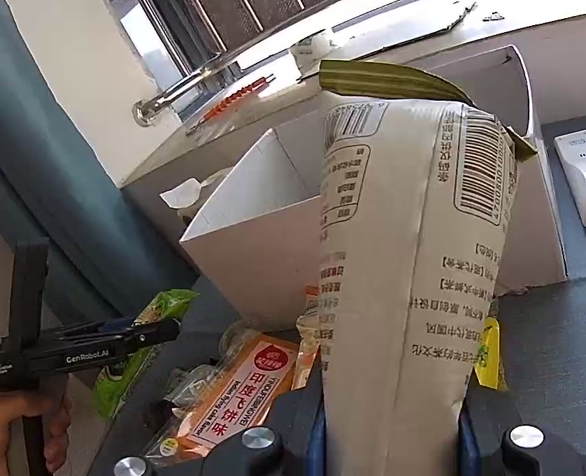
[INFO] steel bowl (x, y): Can't see any steel bowl
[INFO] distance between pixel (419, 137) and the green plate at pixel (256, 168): Not found
[INFO] white snack bag in view: Yes
